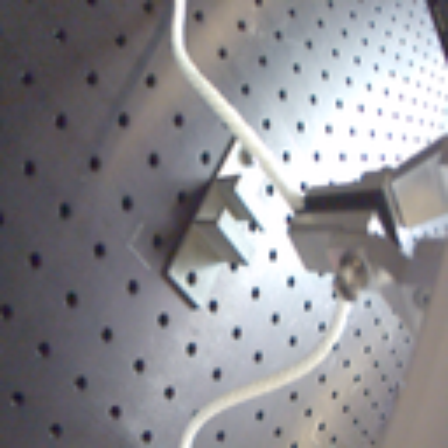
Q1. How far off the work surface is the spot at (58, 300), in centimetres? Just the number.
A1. 0.0

